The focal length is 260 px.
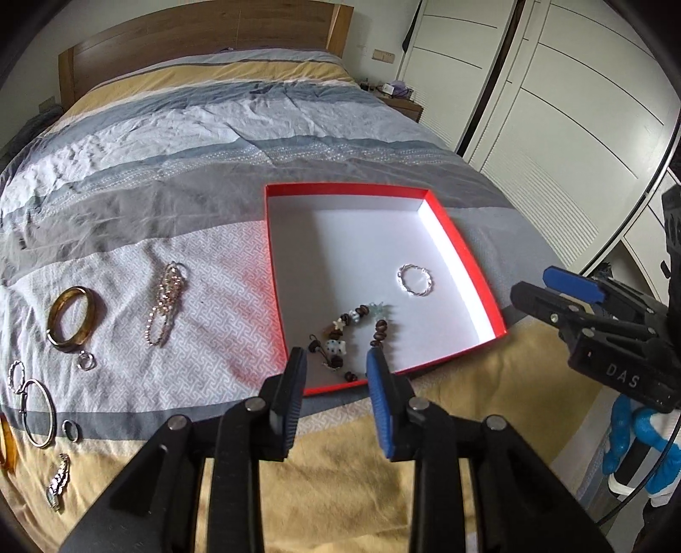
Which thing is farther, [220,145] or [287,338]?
[220,145]

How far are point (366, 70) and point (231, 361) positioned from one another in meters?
1.973

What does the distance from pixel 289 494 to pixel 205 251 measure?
0.233 meters

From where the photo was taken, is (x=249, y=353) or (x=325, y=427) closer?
(x=325, y=427)

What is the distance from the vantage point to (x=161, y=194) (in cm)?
28.5

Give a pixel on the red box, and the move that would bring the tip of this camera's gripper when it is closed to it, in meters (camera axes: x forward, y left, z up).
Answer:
[464, 255], offset (0.134, -0.142, 0.069)

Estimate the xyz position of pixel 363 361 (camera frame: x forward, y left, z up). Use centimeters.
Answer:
(20.9, -2.2, -6.2)

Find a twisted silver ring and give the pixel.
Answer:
[415,279]

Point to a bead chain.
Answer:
(164, 304)

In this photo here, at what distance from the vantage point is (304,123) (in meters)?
0.500

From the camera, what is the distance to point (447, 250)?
29.0 cm

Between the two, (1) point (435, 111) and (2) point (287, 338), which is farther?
(1) point (435, 111)

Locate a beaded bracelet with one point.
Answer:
(339, 344)

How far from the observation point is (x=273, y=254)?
0.253 meters

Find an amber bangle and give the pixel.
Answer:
(70, 319)

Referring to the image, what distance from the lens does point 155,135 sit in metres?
0.408

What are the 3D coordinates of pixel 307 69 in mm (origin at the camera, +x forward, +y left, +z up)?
(909, 137, 1024)

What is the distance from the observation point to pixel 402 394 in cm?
8.5

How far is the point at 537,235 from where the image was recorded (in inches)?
16.60

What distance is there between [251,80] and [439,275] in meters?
1.076

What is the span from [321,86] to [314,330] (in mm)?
1052

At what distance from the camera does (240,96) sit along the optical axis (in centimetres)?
60.2
